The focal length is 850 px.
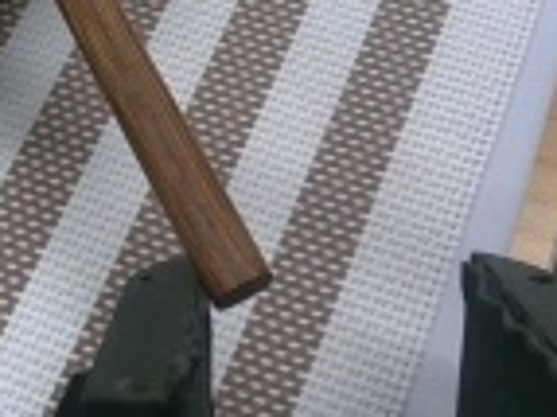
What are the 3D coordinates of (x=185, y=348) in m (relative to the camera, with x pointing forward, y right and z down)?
(0.078, -0.009, 0.013)

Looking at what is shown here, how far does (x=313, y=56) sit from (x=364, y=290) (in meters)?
0.041

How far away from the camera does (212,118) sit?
14.0 centimetres

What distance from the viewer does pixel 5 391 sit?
12.3 centimetres

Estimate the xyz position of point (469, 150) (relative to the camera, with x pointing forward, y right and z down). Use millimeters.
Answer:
(137, 30, -9)

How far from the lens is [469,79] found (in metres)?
0.142

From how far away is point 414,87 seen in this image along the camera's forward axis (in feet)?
0.466

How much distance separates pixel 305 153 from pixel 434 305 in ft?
0.104

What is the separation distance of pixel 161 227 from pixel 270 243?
1.7 centimetres

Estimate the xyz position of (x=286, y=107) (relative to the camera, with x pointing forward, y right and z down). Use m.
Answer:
(0.141, 0.001, -0.016)

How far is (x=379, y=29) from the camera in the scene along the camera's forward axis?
0.146 metres

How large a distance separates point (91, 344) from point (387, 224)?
4.9 cm

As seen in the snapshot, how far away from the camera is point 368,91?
0.142m

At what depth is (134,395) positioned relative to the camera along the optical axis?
0.070 meters

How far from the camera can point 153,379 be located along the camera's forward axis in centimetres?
7.2

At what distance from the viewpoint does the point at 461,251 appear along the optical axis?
0.131 m
